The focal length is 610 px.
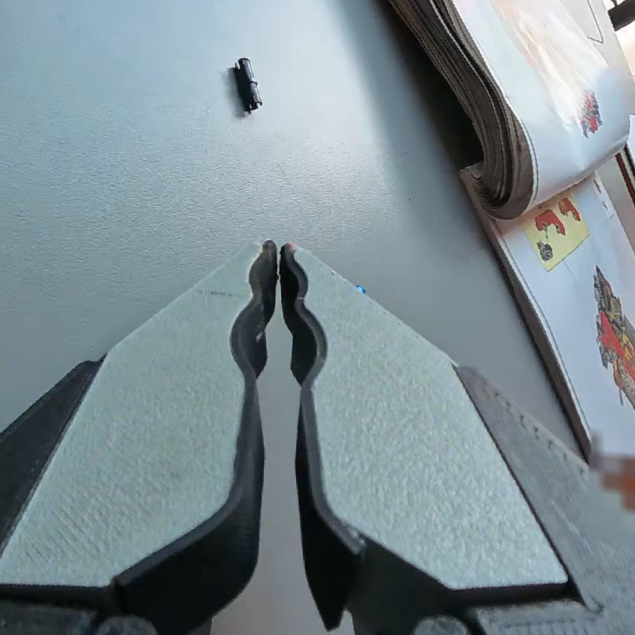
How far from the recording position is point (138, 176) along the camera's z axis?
15.7cm

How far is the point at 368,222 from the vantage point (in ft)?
0.74

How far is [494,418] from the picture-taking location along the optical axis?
0.09 meters

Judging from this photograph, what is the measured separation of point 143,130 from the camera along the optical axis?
161 mm

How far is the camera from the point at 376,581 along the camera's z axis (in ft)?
0.23

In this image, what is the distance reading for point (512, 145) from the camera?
0.27 metres

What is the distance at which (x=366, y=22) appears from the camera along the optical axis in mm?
267

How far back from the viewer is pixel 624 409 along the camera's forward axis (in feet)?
1.14

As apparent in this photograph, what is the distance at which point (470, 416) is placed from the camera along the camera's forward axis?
8.8 centimetres
